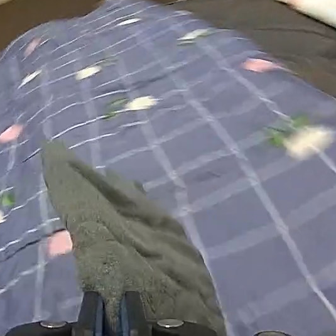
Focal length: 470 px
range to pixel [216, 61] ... 25.8 inches
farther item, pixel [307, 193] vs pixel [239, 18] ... pixel [239, 18]
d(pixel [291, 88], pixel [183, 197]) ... 7.9 inches
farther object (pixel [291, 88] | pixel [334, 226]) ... pixel [291, 88]
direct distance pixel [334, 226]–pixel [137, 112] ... 13.2 inches
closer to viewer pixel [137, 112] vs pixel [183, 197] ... pixel [183, 197]
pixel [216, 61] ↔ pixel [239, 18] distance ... 14.0 inches
